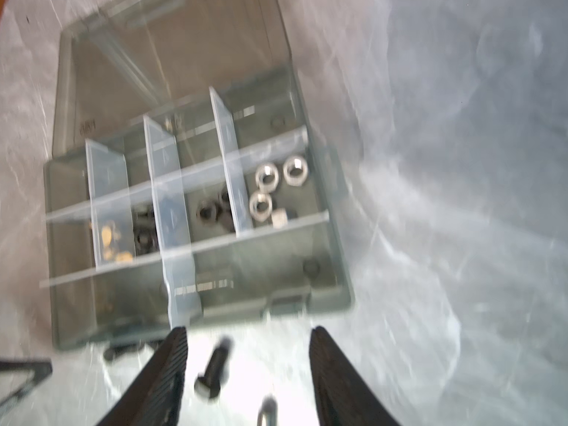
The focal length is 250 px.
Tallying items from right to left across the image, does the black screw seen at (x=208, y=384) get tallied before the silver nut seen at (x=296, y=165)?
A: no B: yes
A
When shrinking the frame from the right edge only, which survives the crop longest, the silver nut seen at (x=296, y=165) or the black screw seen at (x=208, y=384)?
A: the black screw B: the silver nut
A
